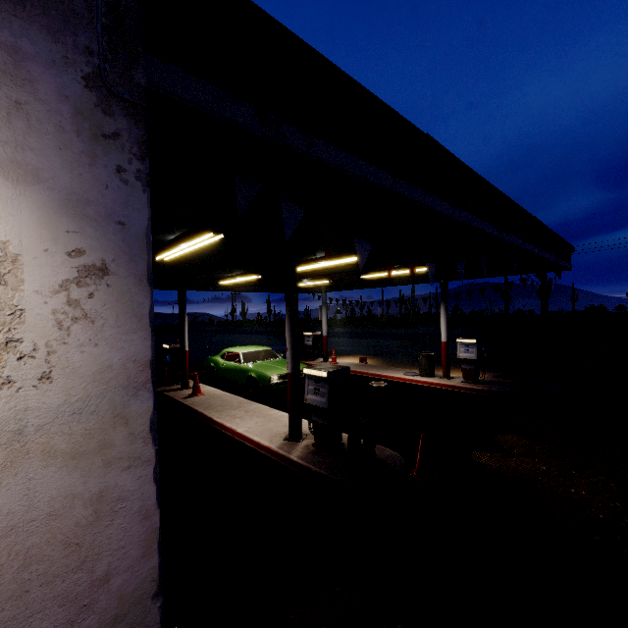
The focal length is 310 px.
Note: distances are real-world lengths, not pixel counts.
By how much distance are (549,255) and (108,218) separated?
10.2m

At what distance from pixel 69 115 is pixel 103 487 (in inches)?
68.2

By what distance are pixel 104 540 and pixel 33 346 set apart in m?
0.97

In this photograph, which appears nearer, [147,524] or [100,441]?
[100,441]

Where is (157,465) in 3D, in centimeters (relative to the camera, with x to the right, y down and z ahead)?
(-83, 80, 166)

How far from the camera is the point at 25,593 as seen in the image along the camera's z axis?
51.4 inches

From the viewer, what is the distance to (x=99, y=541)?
1483 millimetres

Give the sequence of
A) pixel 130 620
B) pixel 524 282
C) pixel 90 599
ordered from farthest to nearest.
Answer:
pixel 524 282, pixel 130 620, pixel 90 599

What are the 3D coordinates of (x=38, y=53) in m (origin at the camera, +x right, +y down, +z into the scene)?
(-1.19, -1.13, 1.36)

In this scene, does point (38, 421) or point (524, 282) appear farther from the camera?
point (524, 282)

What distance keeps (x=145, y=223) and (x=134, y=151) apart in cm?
36

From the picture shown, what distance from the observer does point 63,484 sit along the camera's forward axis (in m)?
1.39

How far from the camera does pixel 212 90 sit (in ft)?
6.24

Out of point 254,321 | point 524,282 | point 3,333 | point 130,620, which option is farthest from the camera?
point 254,321

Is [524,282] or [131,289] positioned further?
[524,282]

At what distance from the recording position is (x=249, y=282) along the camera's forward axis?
14.5m

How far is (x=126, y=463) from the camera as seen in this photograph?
1.56 m

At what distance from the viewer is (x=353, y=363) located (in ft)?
51.0

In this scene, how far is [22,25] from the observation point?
1.32 m

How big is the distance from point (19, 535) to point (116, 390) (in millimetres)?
642

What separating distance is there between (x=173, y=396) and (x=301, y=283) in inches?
293

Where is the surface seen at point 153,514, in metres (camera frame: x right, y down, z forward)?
(-0.84, 1.05, 1.65)

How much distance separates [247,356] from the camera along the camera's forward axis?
11.6m
